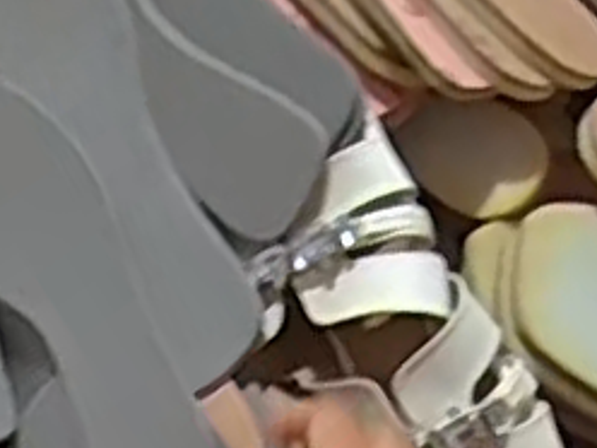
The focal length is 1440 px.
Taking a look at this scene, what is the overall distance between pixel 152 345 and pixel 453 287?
13.5 cm

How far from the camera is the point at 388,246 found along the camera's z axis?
0.60 metres

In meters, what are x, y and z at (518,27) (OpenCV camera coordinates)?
(0.094, -0.083, 0.619)

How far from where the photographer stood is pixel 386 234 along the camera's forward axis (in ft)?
1.97

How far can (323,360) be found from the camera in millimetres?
640

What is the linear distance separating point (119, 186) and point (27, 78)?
79mm

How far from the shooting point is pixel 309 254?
61.0 cm

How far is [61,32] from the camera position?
682 millimetres

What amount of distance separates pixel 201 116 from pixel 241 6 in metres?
0.05

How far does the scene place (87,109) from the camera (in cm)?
67.1

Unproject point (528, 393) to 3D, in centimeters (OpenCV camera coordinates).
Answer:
(9.5, 7.0, 59.0)

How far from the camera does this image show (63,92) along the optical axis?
0.68 m

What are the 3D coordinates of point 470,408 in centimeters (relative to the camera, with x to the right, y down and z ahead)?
(7.0, 7.4, 57.7)

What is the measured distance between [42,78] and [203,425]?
0.19m

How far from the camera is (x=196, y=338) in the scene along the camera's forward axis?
2.036 ft

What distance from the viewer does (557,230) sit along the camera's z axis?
62.2 cm
